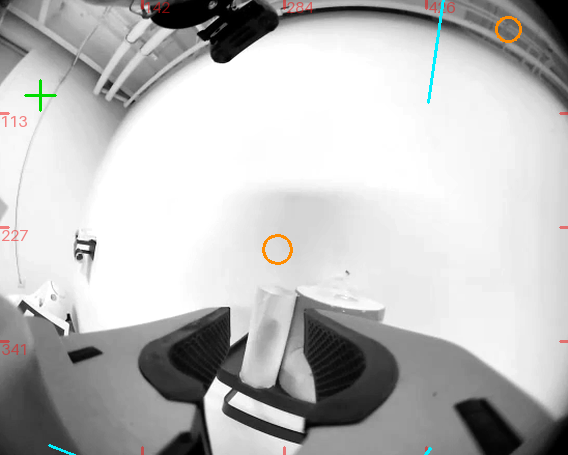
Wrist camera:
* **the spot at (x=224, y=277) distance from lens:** 0.236 metres
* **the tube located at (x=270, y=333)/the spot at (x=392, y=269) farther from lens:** the spot at (x=392, y=269)
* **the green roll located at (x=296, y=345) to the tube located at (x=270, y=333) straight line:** 0.027 metres
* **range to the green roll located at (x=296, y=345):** 0.119 metres
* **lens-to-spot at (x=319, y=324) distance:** 0.086 metres
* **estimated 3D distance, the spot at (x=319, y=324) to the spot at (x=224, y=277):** 0.193 metres
